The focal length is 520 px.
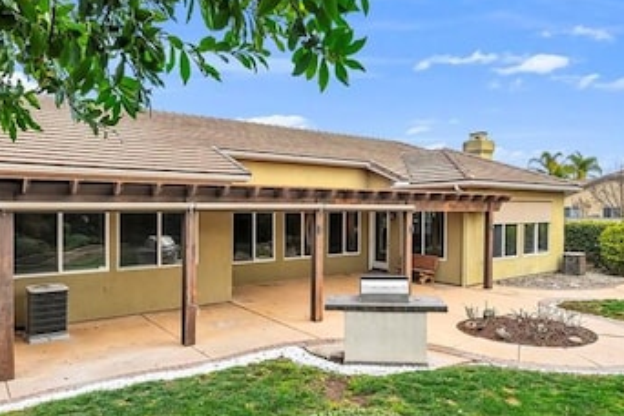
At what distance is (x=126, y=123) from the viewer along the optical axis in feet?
44.3

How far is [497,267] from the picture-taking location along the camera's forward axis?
57.9 feet

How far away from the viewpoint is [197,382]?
7.20m

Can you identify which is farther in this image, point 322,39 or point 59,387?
point 59,387

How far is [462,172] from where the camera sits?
17.1m

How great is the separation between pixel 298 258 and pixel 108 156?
25.7 ft

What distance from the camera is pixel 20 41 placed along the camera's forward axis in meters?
2.35

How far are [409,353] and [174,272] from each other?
6.04m

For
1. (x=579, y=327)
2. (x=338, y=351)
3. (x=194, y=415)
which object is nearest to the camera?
(x=194, y=415)

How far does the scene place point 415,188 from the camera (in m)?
15.4

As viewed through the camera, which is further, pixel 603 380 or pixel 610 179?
pixel 610 179

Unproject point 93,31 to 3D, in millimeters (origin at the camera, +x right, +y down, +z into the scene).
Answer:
(-904, -729, 2136)

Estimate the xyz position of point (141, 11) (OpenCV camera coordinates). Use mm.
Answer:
(-724, -830, 2189)

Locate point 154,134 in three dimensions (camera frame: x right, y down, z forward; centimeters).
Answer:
(-400, -187, 1309)

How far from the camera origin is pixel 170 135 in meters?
13.4

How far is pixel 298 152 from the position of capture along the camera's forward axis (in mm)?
16573

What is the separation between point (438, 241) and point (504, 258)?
8.59 feet

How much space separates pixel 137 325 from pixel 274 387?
4.60 meters

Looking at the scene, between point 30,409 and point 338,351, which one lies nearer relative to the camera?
point 30,409

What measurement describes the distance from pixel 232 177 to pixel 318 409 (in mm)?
6127

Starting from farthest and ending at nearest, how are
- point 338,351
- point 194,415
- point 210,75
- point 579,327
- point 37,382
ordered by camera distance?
point 579,327 → point 338,351 → point 37,382 → point 194,415 → point 210,75

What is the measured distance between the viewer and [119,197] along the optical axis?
855 cm

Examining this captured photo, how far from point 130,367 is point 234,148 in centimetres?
809
